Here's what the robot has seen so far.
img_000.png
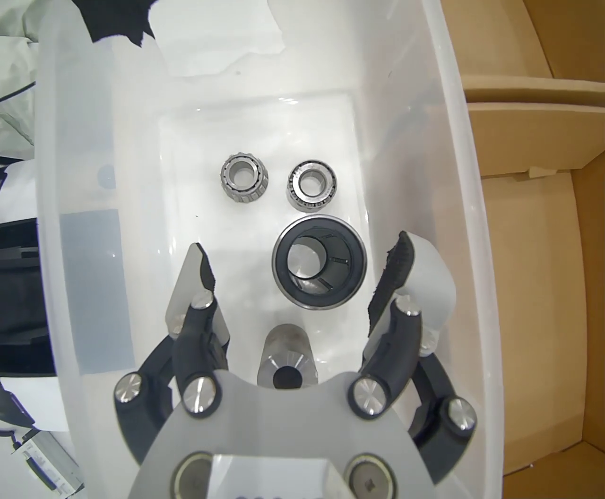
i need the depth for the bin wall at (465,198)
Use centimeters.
roughly 9.7 centimetres
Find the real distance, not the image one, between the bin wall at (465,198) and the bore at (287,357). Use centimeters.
roughly 12.8 centimetres
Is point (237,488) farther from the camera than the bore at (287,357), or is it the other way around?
the bore at (287,357)
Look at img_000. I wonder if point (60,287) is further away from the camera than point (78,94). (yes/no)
no
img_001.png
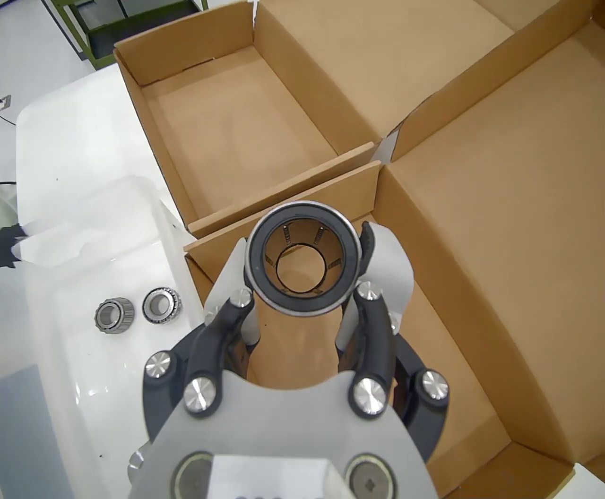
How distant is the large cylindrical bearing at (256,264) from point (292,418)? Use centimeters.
roughly 5.6 centimetres
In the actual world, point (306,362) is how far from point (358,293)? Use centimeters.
roughly 17.6 centimetres
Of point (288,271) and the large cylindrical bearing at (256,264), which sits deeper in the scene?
point (288,271)
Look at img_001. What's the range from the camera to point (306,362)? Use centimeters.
roughly 22.6 centimetres
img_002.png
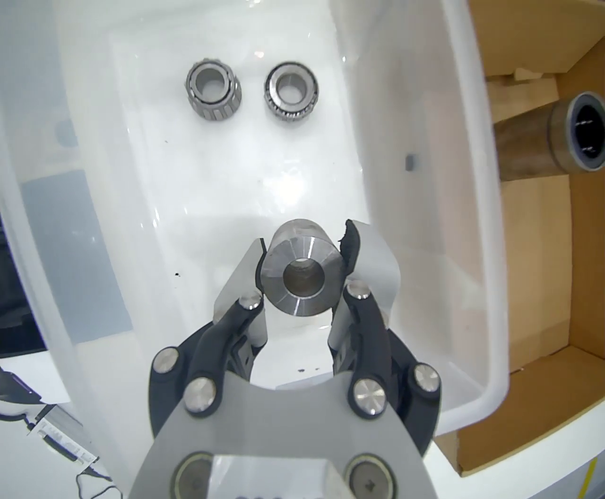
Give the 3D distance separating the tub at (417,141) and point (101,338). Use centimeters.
roughly 27.2 centimetres
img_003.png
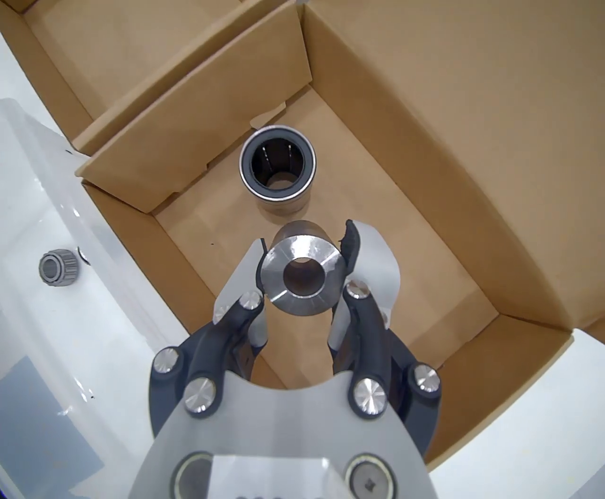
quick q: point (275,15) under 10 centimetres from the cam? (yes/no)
no
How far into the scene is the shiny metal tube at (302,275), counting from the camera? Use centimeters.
roughly 10.9 centimetres
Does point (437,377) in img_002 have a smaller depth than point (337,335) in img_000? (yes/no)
yes
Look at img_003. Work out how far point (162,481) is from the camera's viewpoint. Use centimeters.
roughly 4.3 centimetres
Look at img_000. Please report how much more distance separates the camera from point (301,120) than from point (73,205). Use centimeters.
roughly 8.9 centimetres
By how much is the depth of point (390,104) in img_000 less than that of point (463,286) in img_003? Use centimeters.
5.7 centimetres
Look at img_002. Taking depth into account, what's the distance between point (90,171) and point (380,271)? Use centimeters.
roughly 21.2 centimetres
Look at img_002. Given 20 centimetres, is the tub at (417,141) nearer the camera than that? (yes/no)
yes
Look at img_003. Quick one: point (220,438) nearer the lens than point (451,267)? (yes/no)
yes
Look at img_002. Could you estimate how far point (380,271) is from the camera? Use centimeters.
roughly 9.2 centimetres
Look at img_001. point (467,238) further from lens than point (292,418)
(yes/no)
yes
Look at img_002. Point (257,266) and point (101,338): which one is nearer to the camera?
point (257,266)
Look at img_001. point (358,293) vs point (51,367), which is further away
point (51,367)
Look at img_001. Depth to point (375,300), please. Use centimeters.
roughly 8.2 centimetres
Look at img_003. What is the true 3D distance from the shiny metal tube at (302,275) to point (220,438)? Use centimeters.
roughly 6.8 centimetres
